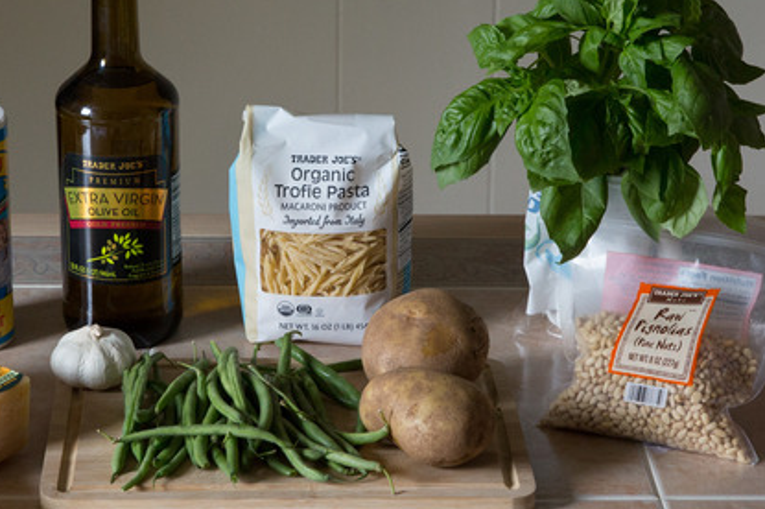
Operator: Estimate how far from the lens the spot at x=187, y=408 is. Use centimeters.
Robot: Approximately 155.6 cm
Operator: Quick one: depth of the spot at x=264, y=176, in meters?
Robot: Approximately 1.673 m
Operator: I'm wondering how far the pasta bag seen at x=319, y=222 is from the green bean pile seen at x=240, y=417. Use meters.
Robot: Approximately 0.205 m
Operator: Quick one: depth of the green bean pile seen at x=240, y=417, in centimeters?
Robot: Approximately 153.5 cm
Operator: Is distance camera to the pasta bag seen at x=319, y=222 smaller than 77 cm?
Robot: No
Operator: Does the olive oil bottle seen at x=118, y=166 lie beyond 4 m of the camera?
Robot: No
